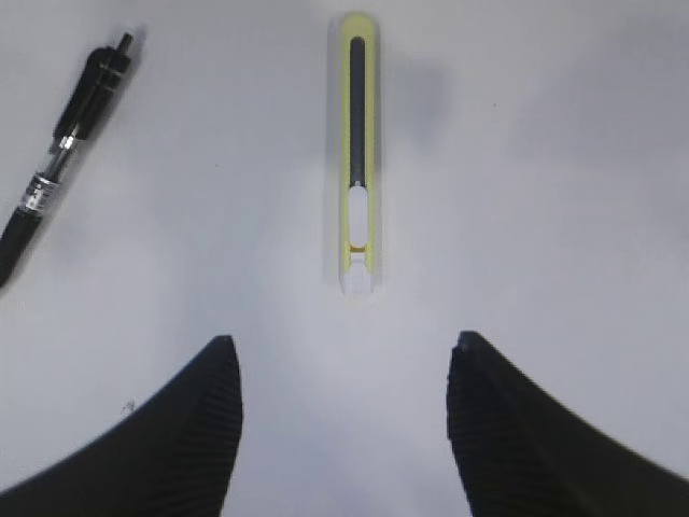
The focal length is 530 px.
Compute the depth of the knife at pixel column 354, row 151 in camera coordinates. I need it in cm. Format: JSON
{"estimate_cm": 23.7}
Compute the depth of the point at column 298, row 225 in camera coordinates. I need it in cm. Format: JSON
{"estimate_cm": 25.0}
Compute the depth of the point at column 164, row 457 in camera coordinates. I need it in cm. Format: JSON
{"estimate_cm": 7.4}
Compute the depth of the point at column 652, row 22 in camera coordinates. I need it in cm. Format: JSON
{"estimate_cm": 23.8}
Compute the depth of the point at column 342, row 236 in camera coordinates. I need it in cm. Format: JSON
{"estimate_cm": 24.3}
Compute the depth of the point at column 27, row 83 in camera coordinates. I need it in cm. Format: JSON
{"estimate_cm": 24.0}
